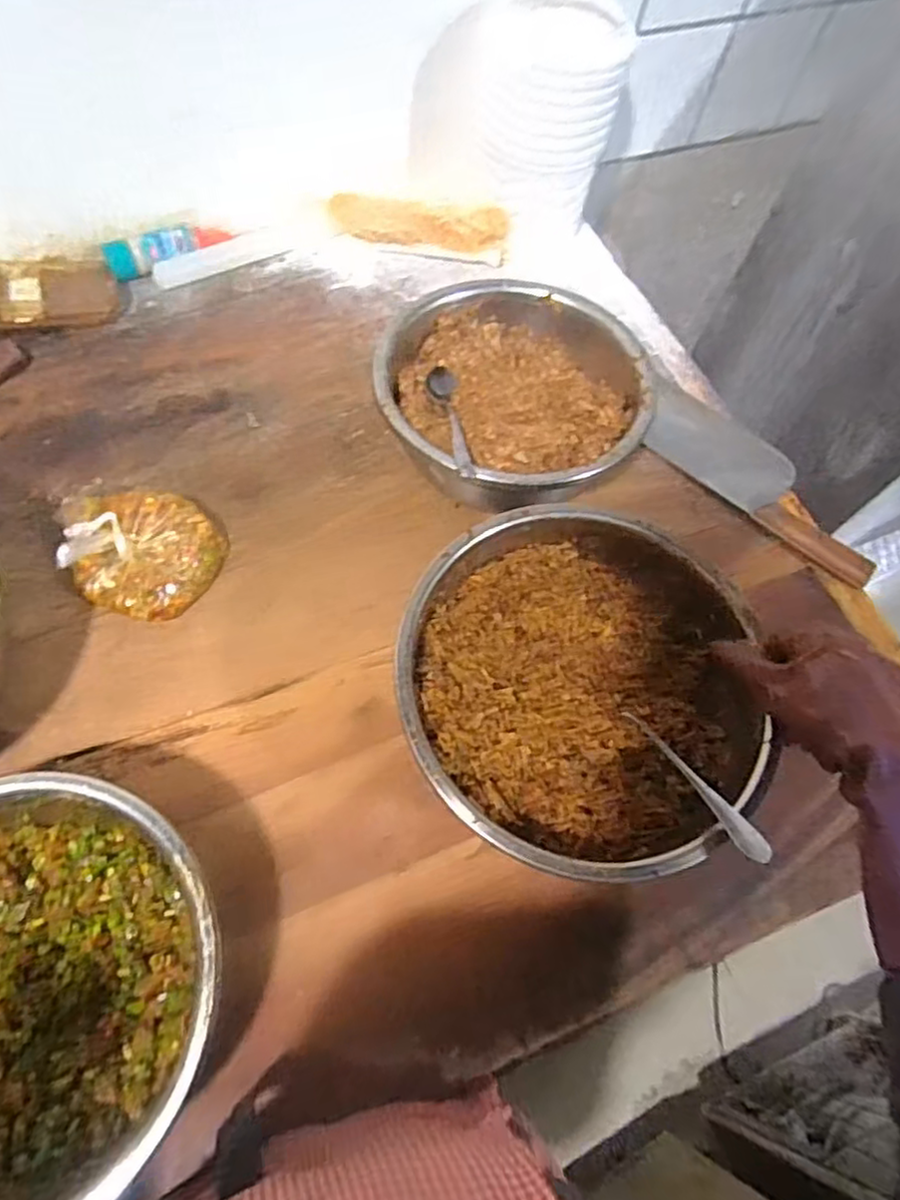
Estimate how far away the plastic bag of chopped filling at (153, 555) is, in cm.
60.8
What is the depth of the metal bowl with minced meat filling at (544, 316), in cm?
66.7
